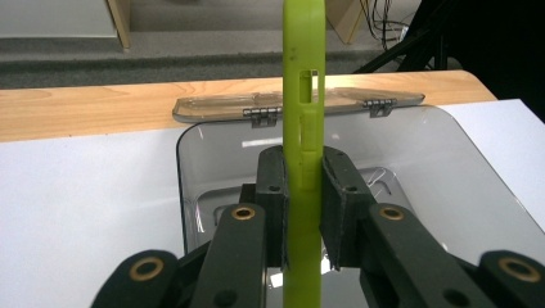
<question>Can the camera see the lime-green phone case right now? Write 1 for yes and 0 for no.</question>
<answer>1</answer>
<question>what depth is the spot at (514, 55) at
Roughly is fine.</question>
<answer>107 cm</answer>
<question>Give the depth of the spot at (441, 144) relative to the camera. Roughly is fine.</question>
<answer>25 cm</answer>
